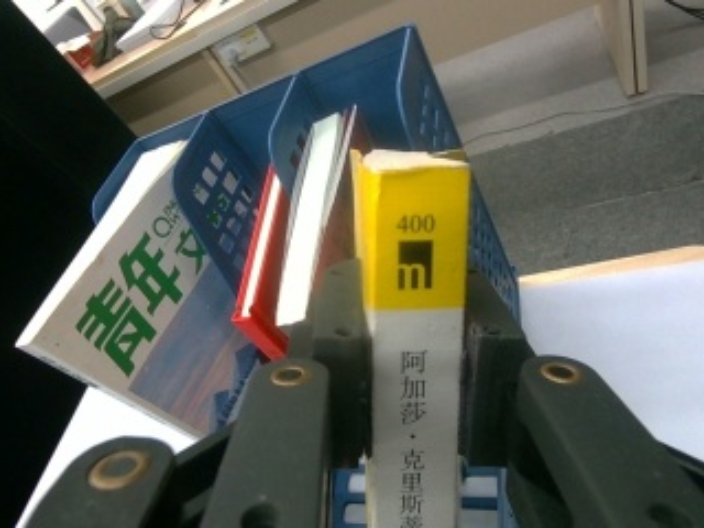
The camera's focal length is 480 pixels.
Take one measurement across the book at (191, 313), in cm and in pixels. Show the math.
Physical span ≈ 16.1 cm
Edges: (86, 242), (253, 356)
Span in pixels = sqrt((253 - 86)^2 + (356 - 242)^2) = 202 px
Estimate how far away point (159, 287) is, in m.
0.353
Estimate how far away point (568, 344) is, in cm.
40.8
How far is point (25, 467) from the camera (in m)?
1.342
